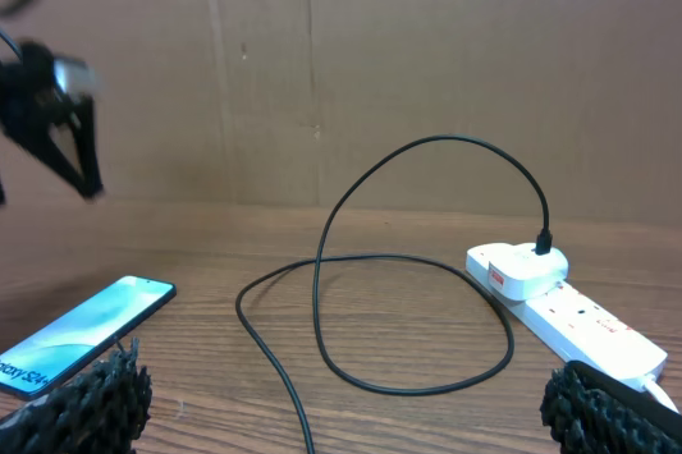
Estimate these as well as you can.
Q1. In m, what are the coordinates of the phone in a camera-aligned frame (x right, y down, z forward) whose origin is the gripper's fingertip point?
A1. [-0.261, 0.075, 0.254]

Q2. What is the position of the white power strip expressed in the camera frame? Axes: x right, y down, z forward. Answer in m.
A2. [0.179, 0.081, 0.339]

